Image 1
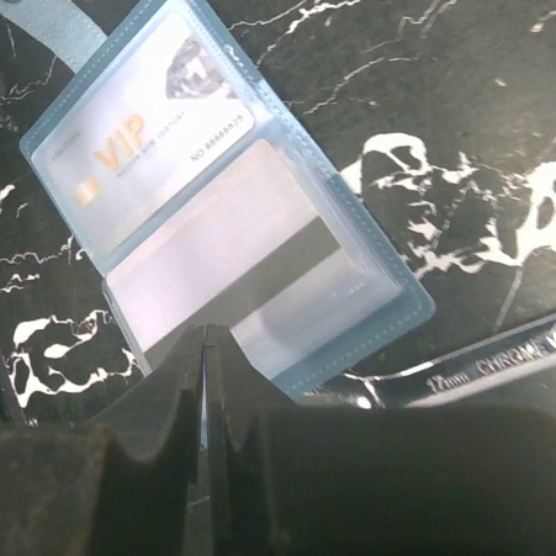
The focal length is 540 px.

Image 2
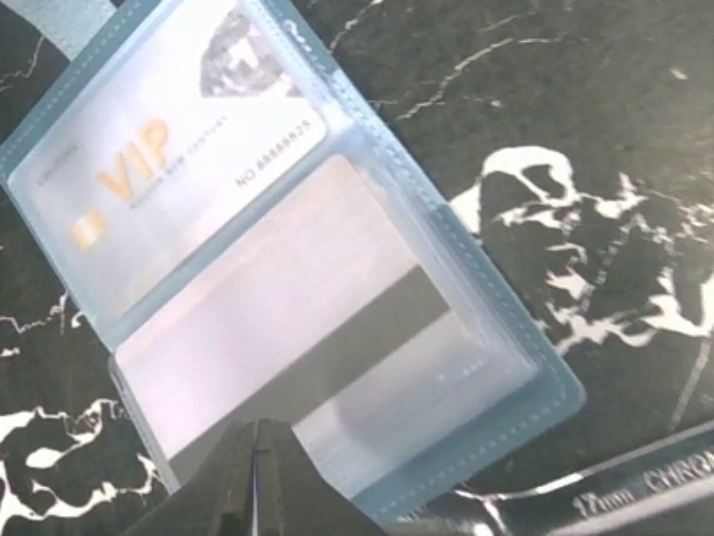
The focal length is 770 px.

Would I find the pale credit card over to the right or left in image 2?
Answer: left
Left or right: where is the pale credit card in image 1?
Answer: left
